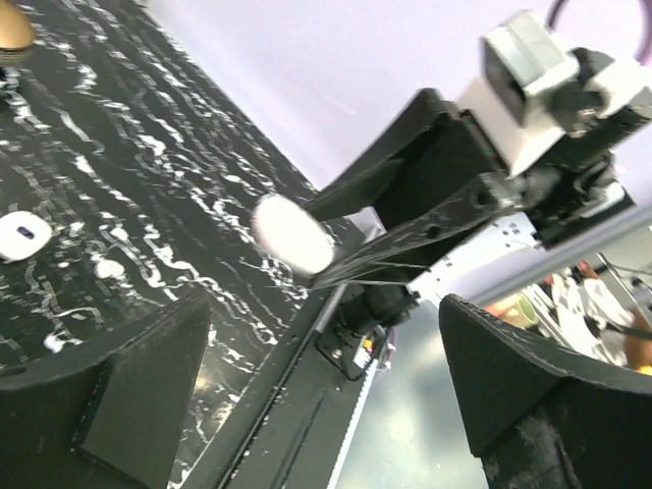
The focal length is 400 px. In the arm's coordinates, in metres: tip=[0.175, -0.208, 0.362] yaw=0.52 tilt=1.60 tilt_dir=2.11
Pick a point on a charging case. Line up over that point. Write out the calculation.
Charging case: at (25, 233)
Where the gripper would land: (75, 475)
Gap right in the picture: about -0.137 m
Gap up in the picture: about 0.200 m
Picture right, in the arm's axes = (cos(yaw), sin(yaw)) = (cos(0.52), sin(0.52)) = (0.868, 0.497)
Picture up, in the arm's axes = (-sin(yaw), cos(yaw)) = (-0.497, 0.868)
Move = gap right * picture right + gap up * picture up = -0.137 * (0.868, 0.497) + 0.200 * (-0.497, 0.868) = (-0.218, 0.106) m
New position = tip + move = (0.175, -0.208) + (-0.218, 0.106) = (-0.043, -0.102) m
Length of the move = sqrt((-0.218)^2 + 0.106^2) = 0.242 m
Lined up already (within 0.02 m)? 0.242 >= 0.02, so no
